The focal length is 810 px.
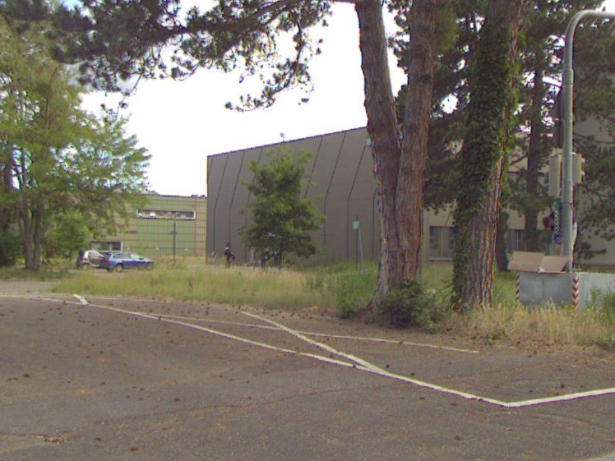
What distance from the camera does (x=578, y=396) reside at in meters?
8.25

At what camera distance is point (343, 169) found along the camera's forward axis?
59.6 meters

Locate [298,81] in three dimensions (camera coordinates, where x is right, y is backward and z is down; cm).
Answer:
(-27, -2057, -362)

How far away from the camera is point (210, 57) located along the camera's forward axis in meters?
12.3

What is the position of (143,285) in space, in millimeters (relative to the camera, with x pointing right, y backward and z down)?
(-4617, -22430, 1489)

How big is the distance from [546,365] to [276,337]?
3.69 metres

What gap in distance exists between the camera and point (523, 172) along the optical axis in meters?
41.9

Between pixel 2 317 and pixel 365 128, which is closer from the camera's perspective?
pixel 2 317

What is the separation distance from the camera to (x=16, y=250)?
4206 centimetres

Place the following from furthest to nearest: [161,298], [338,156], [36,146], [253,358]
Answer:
[338,156] > [36,146] > [161,298] > [253,358]

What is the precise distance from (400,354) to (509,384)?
6.26 feet

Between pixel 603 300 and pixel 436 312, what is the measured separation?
3.17 meters

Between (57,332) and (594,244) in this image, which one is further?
(594,244)

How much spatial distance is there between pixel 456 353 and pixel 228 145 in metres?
63.1

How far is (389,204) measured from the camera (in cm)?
1508

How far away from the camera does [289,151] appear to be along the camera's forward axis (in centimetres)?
4588

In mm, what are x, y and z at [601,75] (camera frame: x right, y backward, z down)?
(13982, -40148, -7152)

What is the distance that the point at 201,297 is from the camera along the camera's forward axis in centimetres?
1829

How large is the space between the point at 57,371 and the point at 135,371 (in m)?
0.82

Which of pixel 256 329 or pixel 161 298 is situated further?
pixel 161 298

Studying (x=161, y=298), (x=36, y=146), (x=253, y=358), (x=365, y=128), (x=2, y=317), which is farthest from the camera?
(x=36, y=146)

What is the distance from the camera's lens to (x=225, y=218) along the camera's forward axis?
7247 cm

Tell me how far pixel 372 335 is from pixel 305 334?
1000mm
